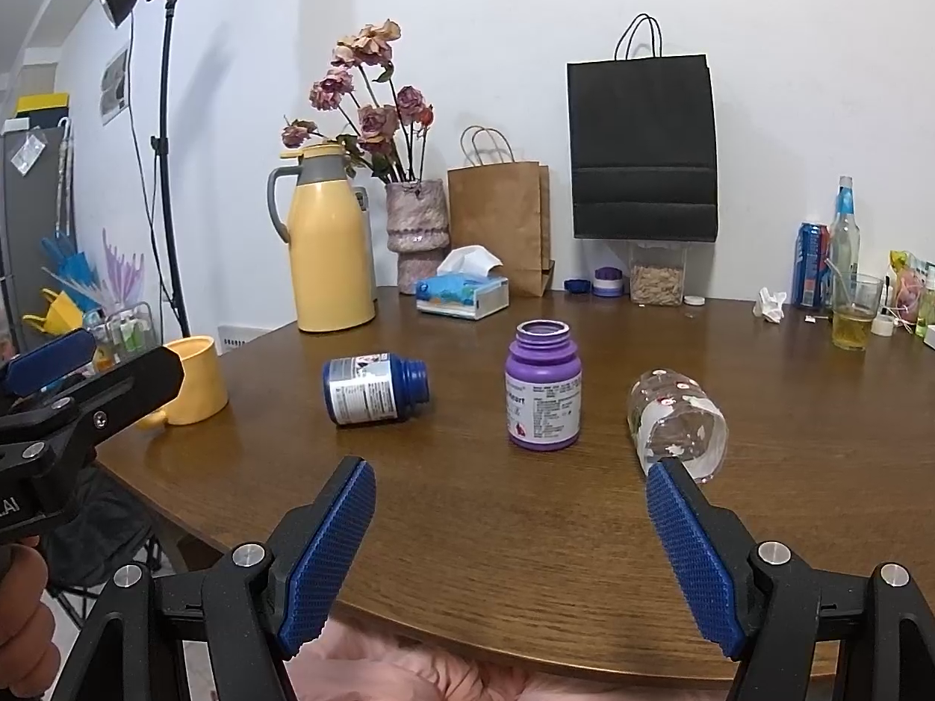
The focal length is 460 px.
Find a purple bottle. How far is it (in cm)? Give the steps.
Location: (543, 385)
Edges: (505, 385), (581, 385)
Size in the image = 581 − 505 = 76 px
Physical size ≈ 6.1 cm
Depth = focal length × physical size / size in the image = 460 × 6.1 / 76 = 36.9 cm
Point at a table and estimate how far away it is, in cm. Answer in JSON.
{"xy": [519, 564], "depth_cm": 25.5}
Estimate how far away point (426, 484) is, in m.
0.339
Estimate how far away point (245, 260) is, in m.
1.245
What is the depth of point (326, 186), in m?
0.675
